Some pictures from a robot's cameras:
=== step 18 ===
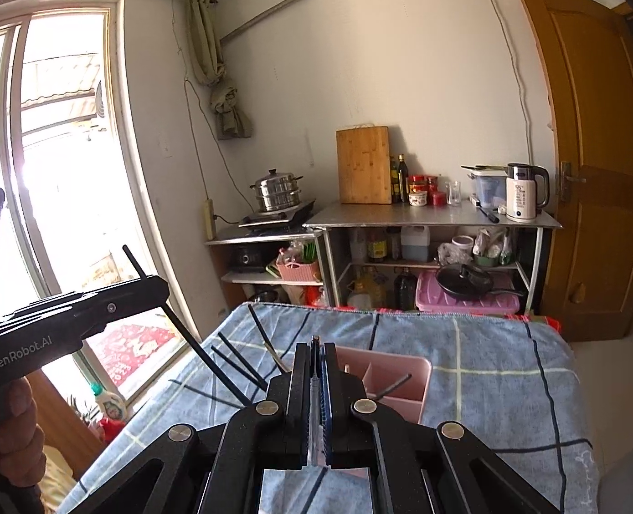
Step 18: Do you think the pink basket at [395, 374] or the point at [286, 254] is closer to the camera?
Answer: the pink basket at [395, 374]
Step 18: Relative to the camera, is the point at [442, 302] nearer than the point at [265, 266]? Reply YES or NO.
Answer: YES
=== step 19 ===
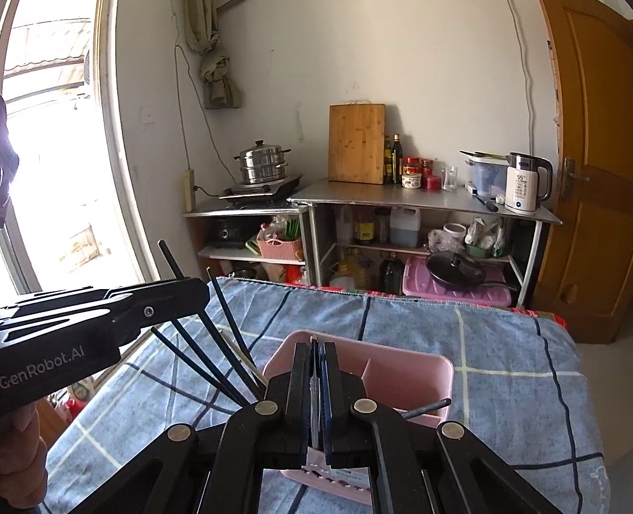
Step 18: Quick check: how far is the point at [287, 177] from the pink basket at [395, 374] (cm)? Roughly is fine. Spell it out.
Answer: one hundred thirty-five centimetres
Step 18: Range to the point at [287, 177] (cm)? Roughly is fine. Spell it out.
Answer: one hundred forty-nine centimetres
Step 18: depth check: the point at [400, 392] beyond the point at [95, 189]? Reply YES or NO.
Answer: NO
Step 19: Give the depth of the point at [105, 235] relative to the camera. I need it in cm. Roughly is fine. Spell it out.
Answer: two hundred eighty-four centimetres
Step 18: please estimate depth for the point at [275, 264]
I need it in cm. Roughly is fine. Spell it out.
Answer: one hundred fifty-one centimetres
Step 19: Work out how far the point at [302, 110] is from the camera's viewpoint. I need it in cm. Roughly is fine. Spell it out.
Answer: one hundred forty-eight centimetres
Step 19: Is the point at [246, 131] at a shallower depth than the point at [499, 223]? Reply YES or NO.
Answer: NO
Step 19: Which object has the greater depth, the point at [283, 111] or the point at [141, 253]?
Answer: the point at [283, 111]
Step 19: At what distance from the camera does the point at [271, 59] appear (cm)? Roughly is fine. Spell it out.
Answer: one hundred thirty-eight centimetres
